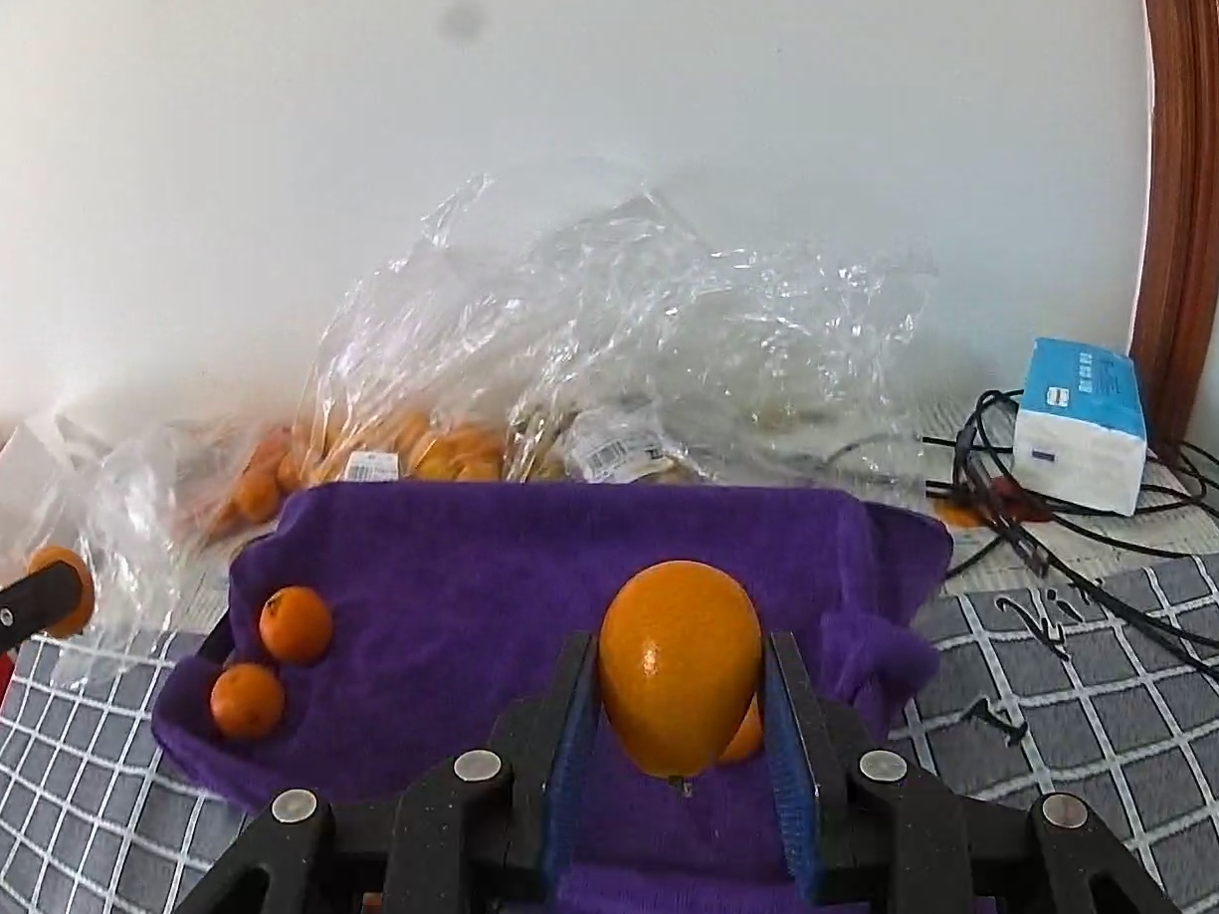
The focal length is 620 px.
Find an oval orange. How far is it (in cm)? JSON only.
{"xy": [681, 663], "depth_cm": 10.3}
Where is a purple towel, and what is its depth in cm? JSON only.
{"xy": [490, 593], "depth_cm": 31.6}
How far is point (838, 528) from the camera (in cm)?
29.0
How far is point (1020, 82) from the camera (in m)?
0.325
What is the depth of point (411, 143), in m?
0.361
